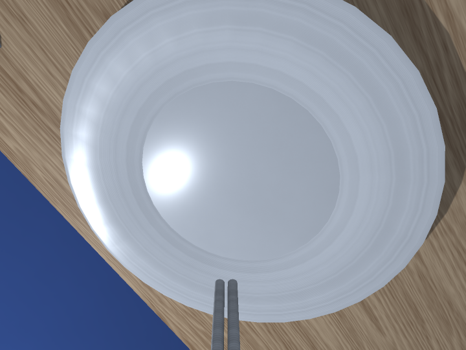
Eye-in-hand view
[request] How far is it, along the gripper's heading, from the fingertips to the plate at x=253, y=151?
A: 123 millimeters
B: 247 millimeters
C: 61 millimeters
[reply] A
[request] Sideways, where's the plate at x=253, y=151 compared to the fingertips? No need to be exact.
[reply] right: 19 millimeters
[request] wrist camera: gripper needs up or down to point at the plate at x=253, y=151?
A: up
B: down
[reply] A
